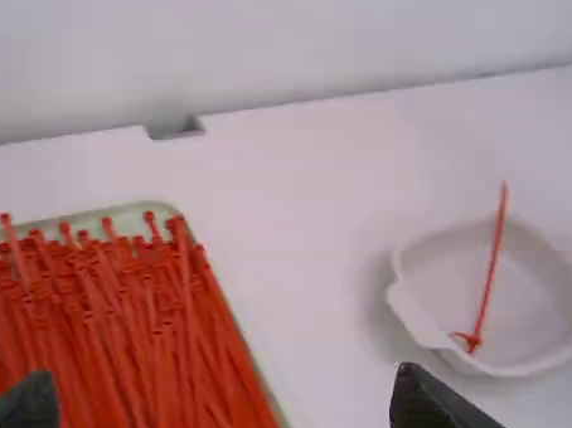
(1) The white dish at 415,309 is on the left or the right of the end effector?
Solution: Right.
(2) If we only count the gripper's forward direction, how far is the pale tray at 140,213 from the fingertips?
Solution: 337mm.
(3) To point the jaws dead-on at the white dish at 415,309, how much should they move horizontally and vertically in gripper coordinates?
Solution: Right by 149mm and down by 162mm.
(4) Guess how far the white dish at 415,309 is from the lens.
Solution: 384mm.
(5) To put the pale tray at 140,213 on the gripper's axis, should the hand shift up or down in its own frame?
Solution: Down.
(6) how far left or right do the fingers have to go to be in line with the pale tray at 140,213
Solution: Left by 77mm.
